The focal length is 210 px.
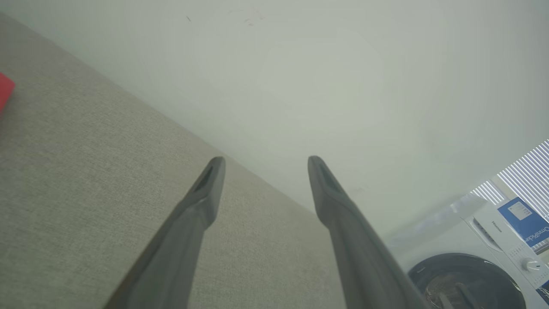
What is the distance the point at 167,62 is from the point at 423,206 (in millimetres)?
1246

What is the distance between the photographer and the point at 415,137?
2.606ft

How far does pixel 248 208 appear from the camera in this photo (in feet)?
1.310

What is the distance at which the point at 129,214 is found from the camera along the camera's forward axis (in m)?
0.225

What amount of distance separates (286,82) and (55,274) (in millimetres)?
577

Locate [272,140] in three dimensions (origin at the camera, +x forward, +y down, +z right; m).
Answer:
(0.695, -0.024, -0.001)

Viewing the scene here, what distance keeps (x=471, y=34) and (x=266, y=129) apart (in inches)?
28.06

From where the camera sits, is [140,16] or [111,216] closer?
[111,216]

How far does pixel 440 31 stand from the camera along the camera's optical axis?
0.599 m

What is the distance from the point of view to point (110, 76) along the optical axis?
51.7 cm

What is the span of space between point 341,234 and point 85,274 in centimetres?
21.6

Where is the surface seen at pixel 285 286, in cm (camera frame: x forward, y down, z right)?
(32.5, 21.9, 2.0)

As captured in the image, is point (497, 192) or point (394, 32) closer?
point (394, 32)

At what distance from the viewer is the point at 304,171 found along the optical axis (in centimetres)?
79.0

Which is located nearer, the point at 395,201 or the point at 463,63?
the point at 463,63

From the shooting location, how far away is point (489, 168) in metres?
0.975

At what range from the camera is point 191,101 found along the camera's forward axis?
58.4 centimetres
